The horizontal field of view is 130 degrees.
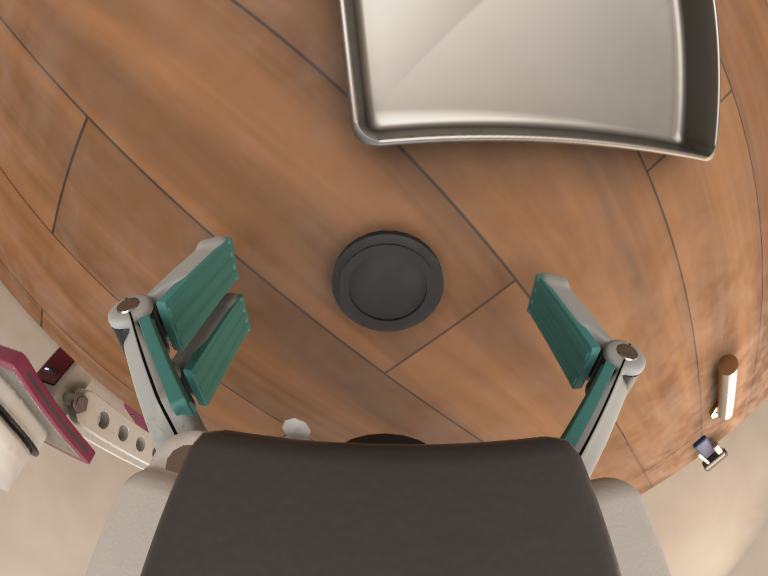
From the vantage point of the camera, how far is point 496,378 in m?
0.193

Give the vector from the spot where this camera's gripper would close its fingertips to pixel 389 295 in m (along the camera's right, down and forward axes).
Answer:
(0.002, 0.003, 0.025)

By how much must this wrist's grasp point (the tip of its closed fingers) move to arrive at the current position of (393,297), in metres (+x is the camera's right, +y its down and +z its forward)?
(0.003, 0.004, 0.025)

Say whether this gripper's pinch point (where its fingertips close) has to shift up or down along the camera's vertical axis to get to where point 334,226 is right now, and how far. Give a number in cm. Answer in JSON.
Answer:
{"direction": "up", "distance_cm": 2.7}

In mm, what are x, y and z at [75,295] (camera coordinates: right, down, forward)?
(-218, 5, 169)

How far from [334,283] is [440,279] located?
0.159ft

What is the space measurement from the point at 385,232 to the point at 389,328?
50 millimetres

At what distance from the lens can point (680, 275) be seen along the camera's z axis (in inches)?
6.02

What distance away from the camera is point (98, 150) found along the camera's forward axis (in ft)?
0.400

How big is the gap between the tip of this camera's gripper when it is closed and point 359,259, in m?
0.022

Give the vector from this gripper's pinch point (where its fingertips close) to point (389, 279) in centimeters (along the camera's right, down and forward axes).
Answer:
(0.1, -0.4, 2.1)

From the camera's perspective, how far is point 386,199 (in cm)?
13.9

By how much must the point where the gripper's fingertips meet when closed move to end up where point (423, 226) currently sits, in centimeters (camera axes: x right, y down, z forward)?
(1.6, -2.7, 1.2)

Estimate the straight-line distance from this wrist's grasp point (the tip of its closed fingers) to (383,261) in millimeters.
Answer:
20

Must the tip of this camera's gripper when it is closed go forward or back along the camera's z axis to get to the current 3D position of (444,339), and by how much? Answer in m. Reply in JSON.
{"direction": "forward", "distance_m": 0.044}

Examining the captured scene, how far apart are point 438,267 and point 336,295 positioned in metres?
0.049

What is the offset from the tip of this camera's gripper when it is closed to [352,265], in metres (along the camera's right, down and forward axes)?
(-0.015, -0.010, 0.015)

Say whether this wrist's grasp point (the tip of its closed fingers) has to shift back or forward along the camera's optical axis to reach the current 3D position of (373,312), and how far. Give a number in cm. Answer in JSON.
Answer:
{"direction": "forward", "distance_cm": 3.0}

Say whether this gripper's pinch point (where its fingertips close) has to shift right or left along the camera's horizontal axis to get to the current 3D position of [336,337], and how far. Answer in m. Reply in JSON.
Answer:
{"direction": "left", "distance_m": 0.026}

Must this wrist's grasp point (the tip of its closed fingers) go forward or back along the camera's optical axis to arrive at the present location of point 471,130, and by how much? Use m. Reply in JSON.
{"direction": "back", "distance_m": 0.025}
